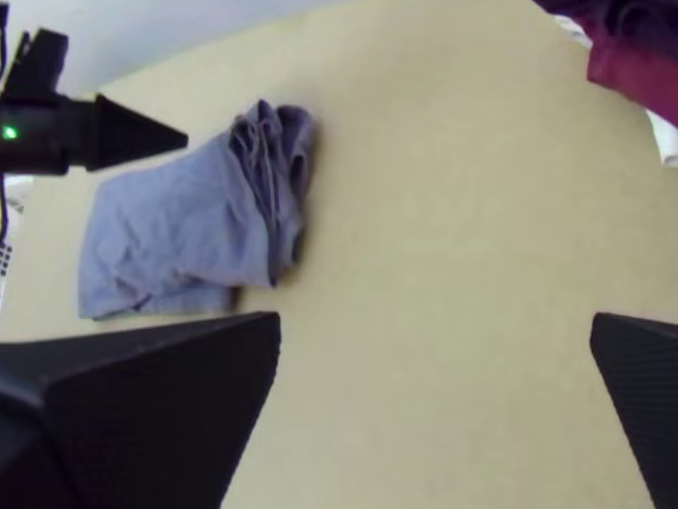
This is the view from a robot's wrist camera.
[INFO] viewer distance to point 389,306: 35.6 cm
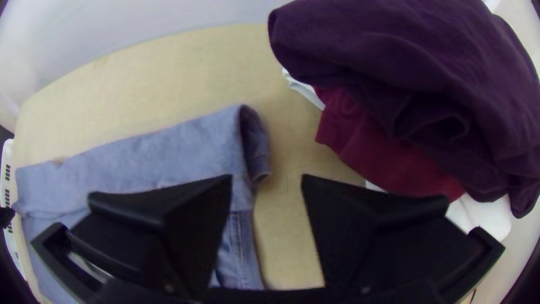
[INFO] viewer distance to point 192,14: 27.7 cm
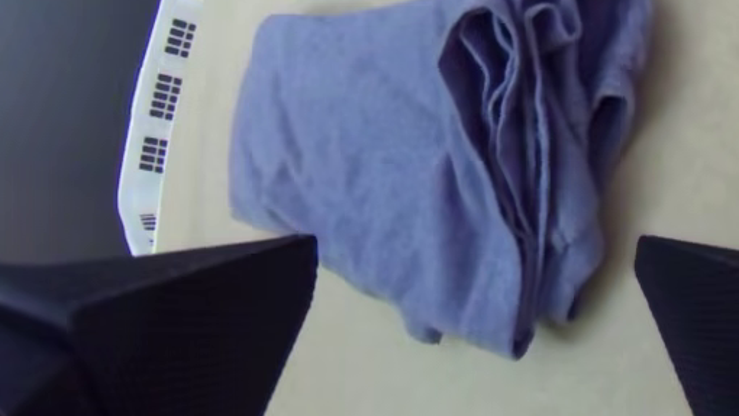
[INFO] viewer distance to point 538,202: 17.2 cm
